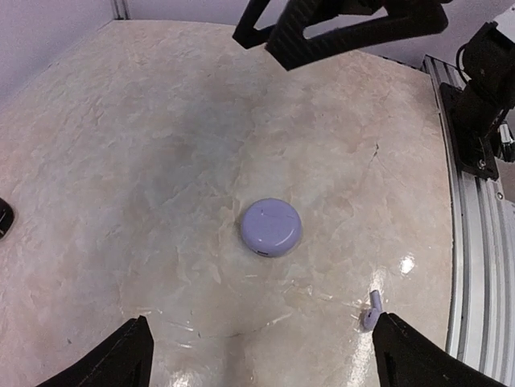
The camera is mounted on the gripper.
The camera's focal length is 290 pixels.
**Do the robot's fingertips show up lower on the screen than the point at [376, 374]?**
no

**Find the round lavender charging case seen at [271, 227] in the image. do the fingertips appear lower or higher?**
lower

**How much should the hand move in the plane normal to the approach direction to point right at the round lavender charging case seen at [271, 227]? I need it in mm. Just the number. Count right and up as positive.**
10, -35

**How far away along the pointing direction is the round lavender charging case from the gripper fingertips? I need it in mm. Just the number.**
127

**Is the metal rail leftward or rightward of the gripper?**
right

